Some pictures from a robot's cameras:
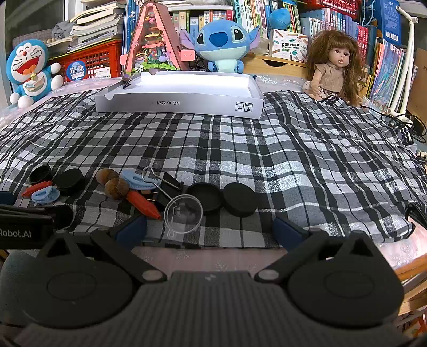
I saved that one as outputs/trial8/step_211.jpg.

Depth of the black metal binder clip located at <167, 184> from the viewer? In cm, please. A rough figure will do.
~17cm

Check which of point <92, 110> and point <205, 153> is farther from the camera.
point <92, 110>

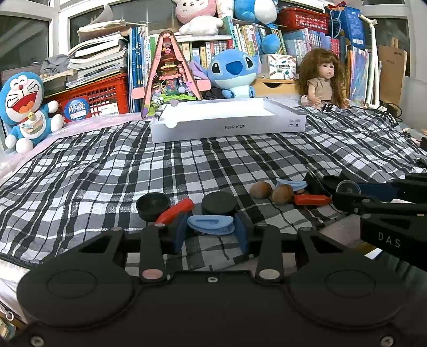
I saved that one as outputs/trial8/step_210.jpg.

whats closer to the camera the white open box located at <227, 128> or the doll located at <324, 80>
the white open box

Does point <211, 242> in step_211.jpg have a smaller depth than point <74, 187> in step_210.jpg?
yes

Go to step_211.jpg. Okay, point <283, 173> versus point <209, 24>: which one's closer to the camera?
point <283, 173>

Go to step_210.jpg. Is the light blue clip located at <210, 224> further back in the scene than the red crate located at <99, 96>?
no

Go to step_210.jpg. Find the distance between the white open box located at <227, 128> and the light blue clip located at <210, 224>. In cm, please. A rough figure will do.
~22cm

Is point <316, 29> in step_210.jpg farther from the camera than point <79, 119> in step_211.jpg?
yes

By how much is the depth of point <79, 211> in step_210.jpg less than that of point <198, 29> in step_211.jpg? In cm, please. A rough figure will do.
37cm

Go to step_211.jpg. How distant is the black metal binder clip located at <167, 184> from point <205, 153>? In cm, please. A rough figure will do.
~7cm

